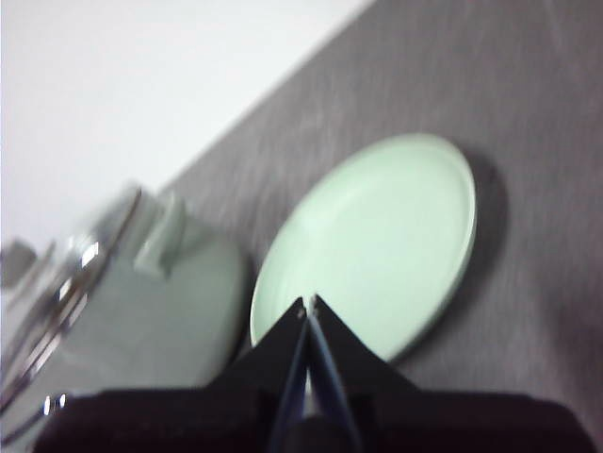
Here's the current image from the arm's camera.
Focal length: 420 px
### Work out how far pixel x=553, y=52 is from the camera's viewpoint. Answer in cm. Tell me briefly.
The depth is 30 centimetres.

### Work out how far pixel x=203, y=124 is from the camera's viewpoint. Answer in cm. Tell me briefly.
The depth is 93 centimetres.

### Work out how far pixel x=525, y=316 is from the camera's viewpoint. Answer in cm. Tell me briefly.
The depth is 21 centimetres.

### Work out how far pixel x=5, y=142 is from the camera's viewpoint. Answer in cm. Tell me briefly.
The depth is 100 centimetres.

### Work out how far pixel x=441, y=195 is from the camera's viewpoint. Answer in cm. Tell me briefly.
The depth is 29 centimetres.

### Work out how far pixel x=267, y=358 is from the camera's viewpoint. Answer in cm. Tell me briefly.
The depth is 9 centimetres.

